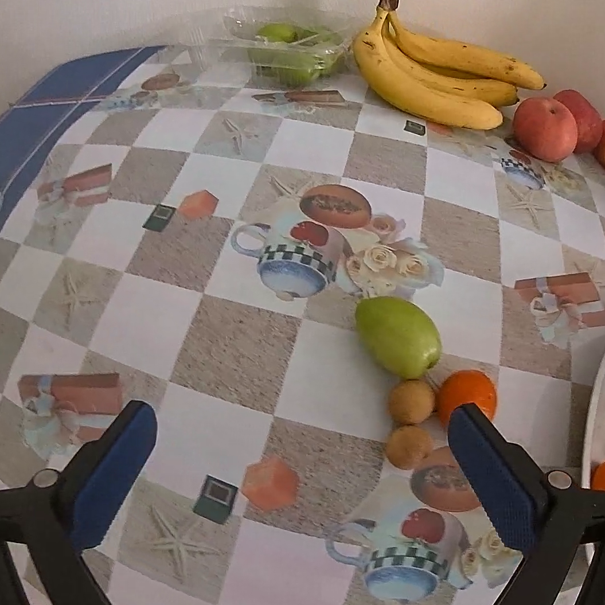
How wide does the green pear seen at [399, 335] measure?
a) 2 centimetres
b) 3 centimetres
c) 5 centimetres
c) 5 centimetres
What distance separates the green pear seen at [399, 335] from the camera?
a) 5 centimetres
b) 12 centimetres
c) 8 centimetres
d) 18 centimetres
d) 18 centimetres
